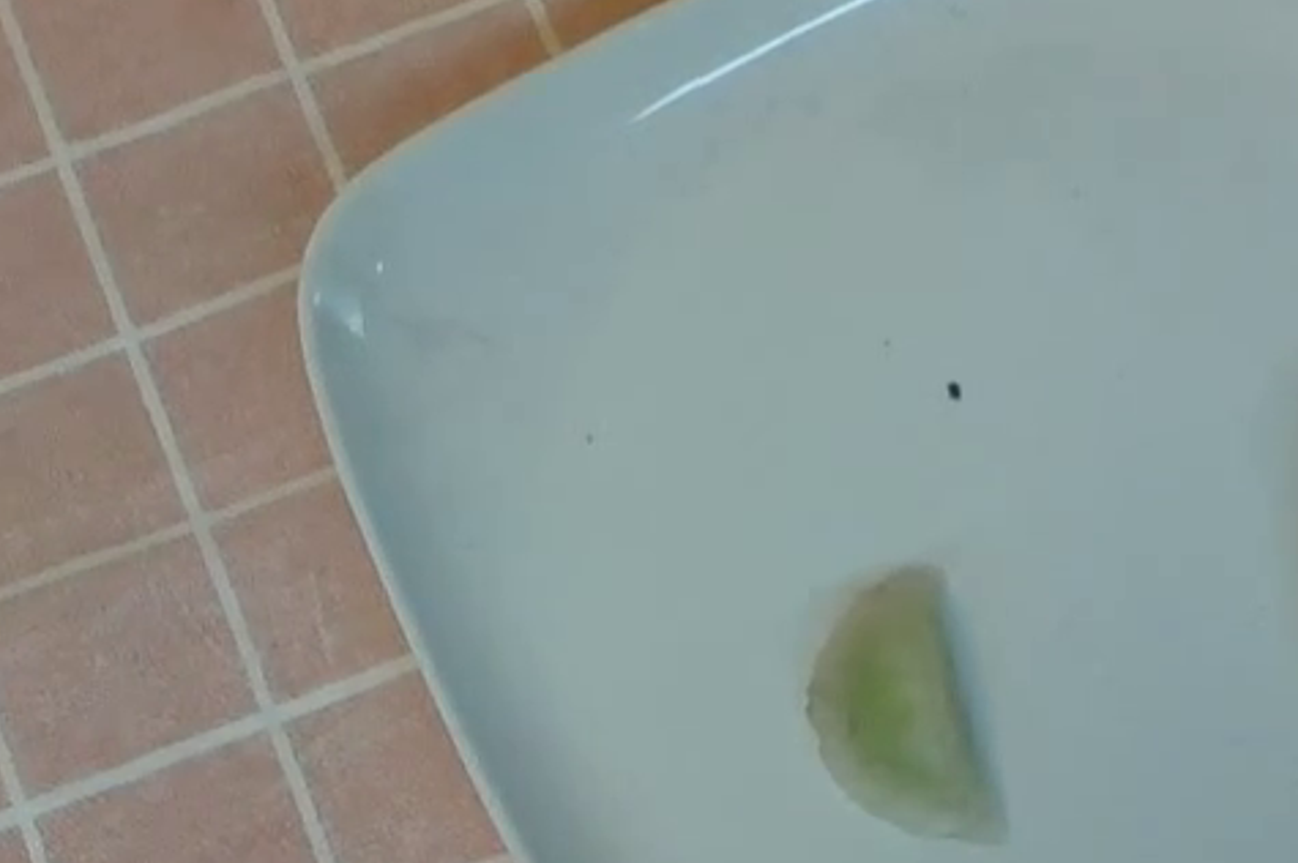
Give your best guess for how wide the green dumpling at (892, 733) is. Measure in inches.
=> Looks like 1.0 in.
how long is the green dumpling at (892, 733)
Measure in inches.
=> It measures roughly 1.7 in.
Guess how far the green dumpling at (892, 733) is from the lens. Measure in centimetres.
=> The camera is 42.8 cm from the green dumpling at (892, 733).
